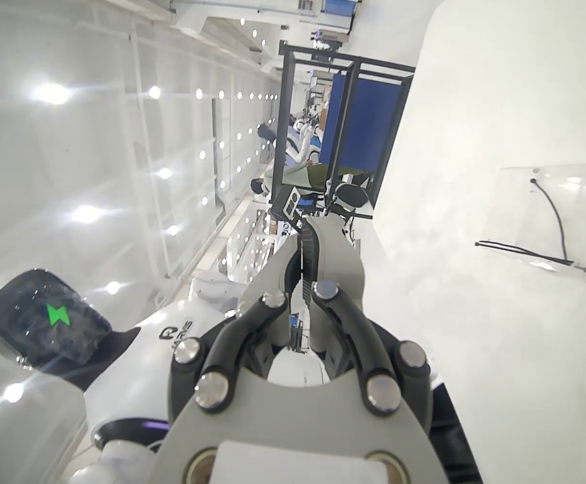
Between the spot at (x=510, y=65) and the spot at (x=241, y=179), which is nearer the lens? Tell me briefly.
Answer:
Looks like the spot at (x=510, y=65).
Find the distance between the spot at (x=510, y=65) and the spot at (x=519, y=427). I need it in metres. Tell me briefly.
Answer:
Around 0.43m.
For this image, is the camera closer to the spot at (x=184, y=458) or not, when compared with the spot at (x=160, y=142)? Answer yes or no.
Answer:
Yes
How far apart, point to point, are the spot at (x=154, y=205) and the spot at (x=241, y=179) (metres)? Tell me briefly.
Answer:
Straight line: 2.73m.
